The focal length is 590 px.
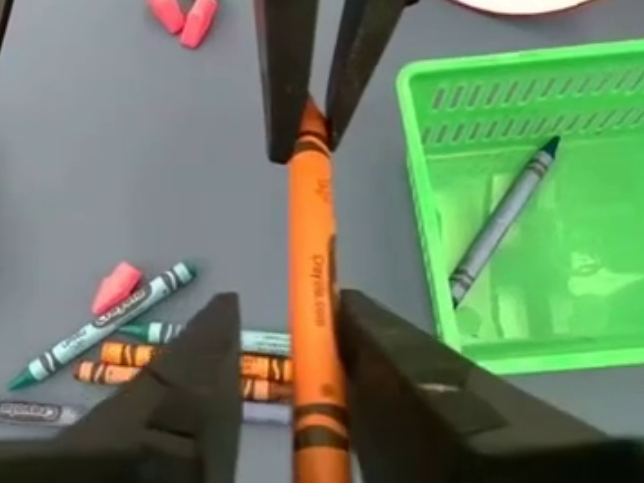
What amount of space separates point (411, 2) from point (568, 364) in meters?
0.128

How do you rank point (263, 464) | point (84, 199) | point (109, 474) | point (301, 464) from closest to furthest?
point (109, 474) < point (301, 464) < point (263, 464) < point (84, 199)

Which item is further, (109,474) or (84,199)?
(84,199)

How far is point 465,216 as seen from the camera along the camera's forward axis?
26.6 cm

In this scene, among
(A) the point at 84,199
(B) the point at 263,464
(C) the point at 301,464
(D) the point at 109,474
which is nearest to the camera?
(D) the point at 109,474

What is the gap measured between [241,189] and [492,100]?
0.364ft

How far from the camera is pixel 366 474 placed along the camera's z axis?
0.298 feet

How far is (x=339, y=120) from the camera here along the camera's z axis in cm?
12.3

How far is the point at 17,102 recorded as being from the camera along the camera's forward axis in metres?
0.268

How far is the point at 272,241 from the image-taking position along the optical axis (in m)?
0.257

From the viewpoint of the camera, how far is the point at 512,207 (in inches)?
10.23

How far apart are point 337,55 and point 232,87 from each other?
0.537 feet

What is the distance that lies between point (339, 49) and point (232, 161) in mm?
150

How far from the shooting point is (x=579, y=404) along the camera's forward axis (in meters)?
0.249

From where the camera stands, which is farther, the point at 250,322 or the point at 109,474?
the point at 250,322

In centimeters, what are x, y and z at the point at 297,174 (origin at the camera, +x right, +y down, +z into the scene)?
(-0.5, -1.3, 11.6)

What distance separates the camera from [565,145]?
27.9 centimetres

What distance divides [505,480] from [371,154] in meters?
0.226

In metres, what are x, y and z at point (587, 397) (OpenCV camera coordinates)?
(0.102, 0.061, 0.250)

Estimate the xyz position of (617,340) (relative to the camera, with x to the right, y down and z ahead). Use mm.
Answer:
(113, 38, 249)

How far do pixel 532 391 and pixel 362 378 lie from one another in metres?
0.181

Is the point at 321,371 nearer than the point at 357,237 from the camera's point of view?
Yes

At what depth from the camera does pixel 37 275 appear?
0.245 meters
